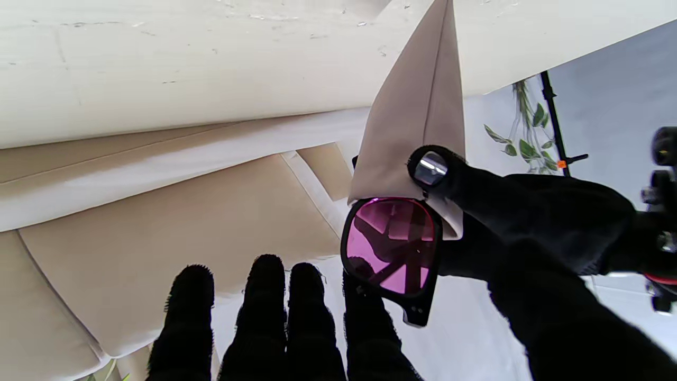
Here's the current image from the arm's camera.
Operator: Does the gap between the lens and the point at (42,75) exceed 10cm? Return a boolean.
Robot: True
